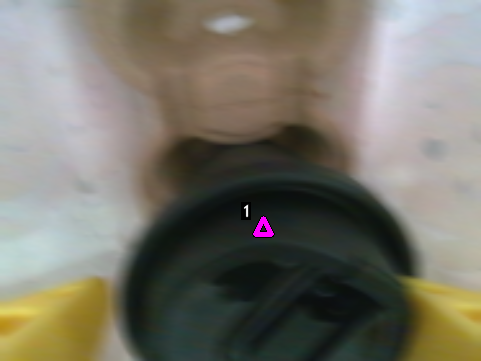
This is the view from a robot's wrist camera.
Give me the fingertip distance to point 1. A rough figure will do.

3 cm.

